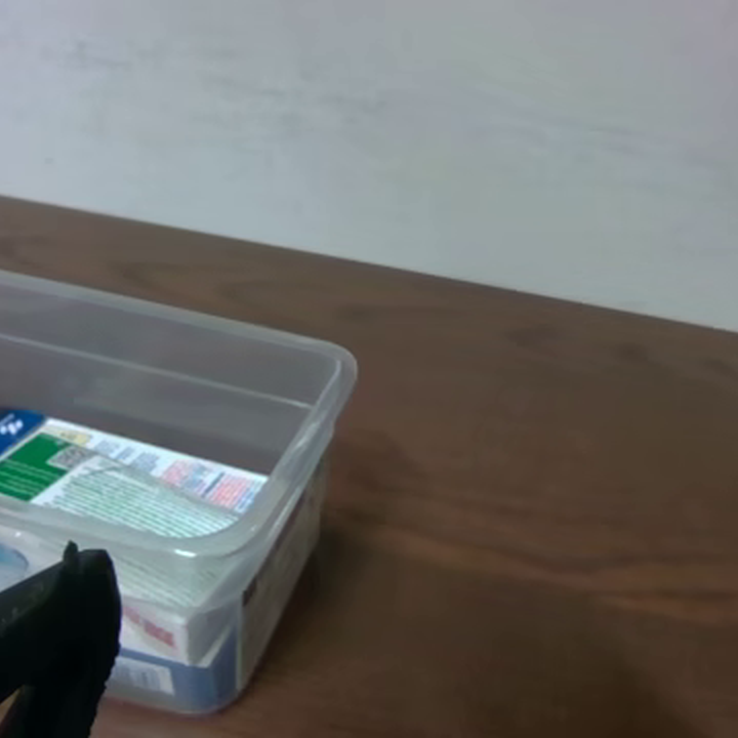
Operator: Are my fingertips within 100 millimeters of the container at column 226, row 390? True or false?
Robot: False
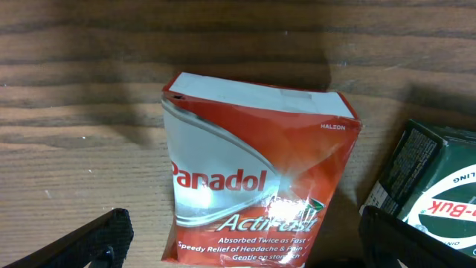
Operator: Are my fingertips within 140 millimeters of the green Zam-Buk box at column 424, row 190? True or false?
Robot: True
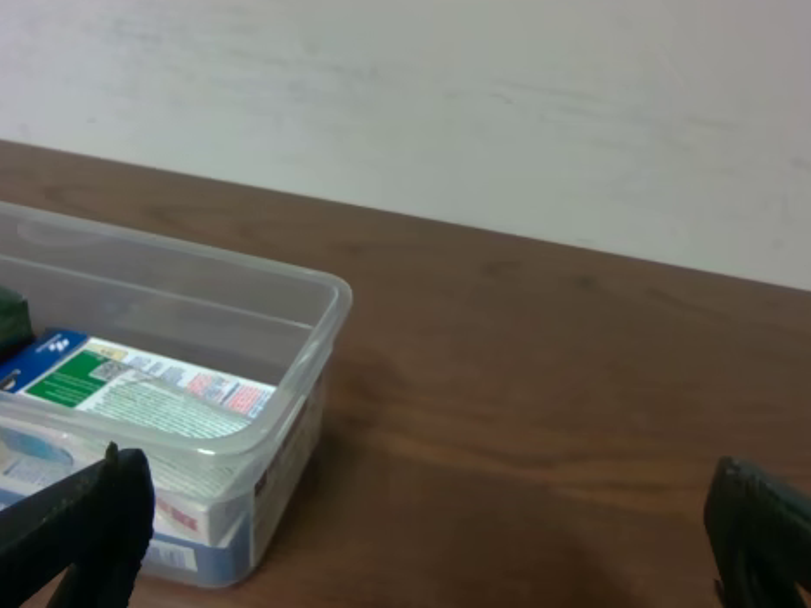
Operator: Are my fingertips within 500 millimeters of the container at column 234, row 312? True or false?
Robot: True
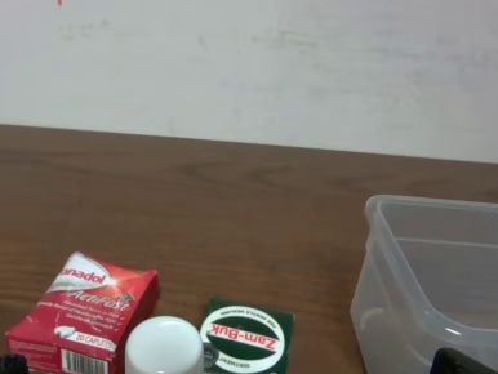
Operator: Are my fingertips within 90 millimeters of the red box at column 69, row 338? True or false?
Robot: False
